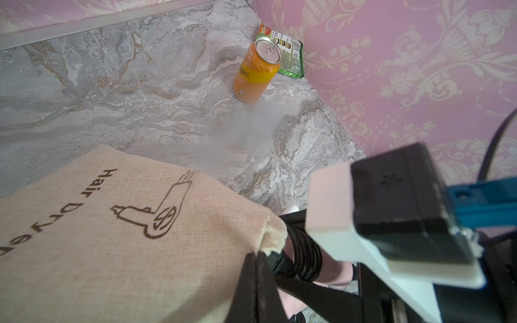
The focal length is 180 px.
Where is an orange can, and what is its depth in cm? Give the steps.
Pixel: (261, 63)
Endpoints: (242, 63), (272, 77)
Span in the image = √((272 - 242)² + (77 - 63)²) = 33 px
Physical span ≈ 6.2 cm
Depth = focal length · physical span / span in the image = 180 · 6.2 / 33 = 33.8 cm
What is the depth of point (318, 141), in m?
0.477
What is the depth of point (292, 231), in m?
0.157
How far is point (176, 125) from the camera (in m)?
0.331
